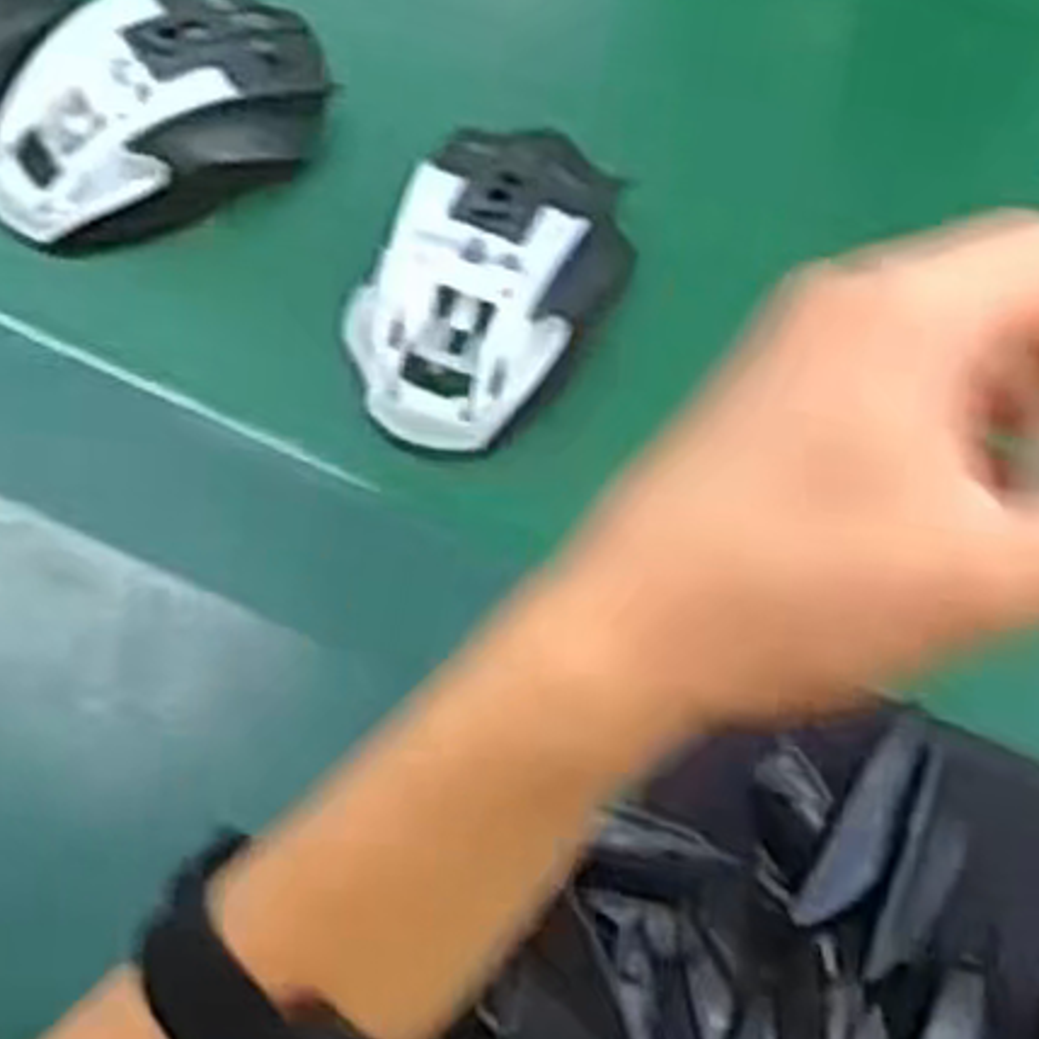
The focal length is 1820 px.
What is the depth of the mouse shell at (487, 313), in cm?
55.0
